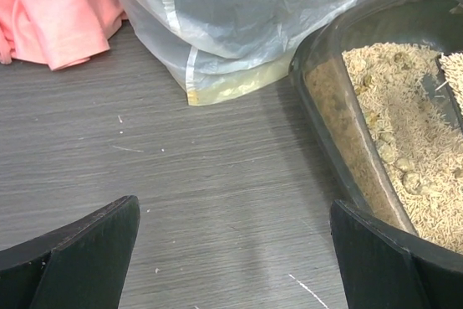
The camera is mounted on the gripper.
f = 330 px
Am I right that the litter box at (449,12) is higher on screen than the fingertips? Yes.
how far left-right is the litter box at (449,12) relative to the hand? Right 0.257m.
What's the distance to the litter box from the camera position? Roughly 0.392m.
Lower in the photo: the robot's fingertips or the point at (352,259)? The point at (352,259).
